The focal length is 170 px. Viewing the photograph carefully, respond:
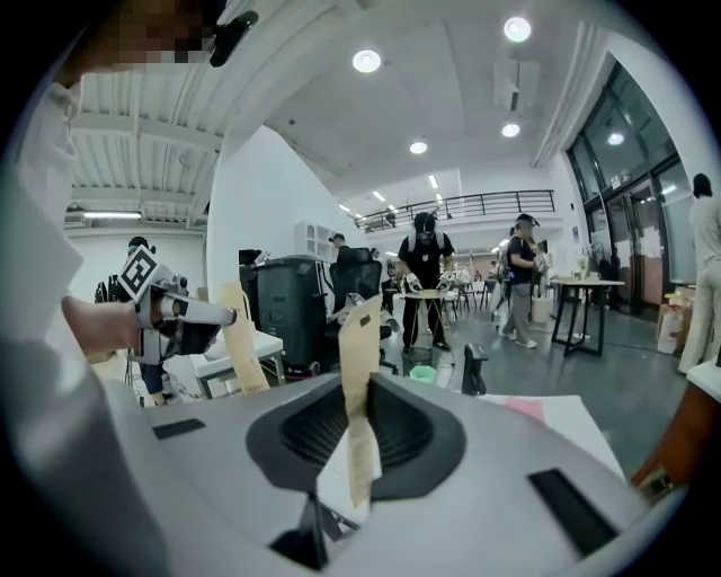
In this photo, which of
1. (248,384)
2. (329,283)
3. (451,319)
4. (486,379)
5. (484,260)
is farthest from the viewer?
(484,260)

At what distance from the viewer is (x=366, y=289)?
161.7cm

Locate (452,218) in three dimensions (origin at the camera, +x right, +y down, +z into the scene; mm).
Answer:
(3013, -2396, 5130)

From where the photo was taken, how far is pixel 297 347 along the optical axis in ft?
4.204

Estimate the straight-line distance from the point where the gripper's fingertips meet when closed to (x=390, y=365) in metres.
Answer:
1.390

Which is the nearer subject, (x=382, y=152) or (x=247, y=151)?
(x=247, y=151)

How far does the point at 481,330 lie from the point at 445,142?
5527 mm

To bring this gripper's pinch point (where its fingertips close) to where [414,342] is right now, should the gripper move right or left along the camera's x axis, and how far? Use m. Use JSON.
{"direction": "right", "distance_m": 0.589}

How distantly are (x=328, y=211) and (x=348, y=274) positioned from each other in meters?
2.548

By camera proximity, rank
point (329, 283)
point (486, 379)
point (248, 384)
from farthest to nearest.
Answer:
1. point (329, 283)
2. point (486, 379)
3. point (248, 384)

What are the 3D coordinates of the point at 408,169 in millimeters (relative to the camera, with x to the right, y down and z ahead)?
(1587, -4197, 5164)

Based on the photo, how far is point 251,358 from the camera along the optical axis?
0.714ft

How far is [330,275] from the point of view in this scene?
1.669 meters

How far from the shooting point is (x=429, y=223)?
143.8 centimetres

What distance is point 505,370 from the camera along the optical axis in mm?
1160

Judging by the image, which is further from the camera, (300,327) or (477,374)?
(300,327)

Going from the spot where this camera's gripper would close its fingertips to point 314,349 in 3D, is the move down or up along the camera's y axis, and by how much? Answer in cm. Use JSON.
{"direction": "down", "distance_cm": 47.4}

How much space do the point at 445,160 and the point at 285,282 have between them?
6.341m

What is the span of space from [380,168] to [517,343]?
636.5 centimetres

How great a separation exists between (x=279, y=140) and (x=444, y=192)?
547.8 cm

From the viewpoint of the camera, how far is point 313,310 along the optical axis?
1419 mm

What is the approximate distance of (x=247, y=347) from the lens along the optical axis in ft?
0.709

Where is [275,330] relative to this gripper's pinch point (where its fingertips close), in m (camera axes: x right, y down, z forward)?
(-0.732, 0.301, 1.211)

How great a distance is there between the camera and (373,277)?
64.24 inches

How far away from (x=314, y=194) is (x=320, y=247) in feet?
3.939

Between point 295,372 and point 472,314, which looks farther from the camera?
point 472,314

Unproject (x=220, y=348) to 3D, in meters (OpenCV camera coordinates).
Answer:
(-0.773, 0.324, 0.731)
